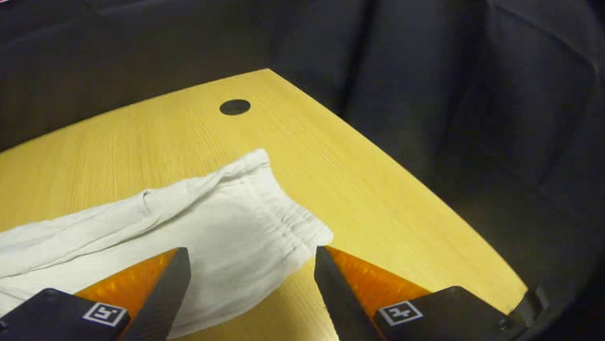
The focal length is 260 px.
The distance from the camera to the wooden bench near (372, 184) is 29.7 centimetres.
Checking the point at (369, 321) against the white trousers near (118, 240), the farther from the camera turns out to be the white trousers near (118, 240).
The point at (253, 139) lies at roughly 35.1 centimetres from the camera.
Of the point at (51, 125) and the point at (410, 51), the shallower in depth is the point at (51, 125).
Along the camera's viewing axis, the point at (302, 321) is 17.1 centimetres out.
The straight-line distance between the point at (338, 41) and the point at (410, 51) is 17.6 centimetres.
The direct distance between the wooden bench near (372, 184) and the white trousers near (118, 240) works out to 28.6 centimetres.
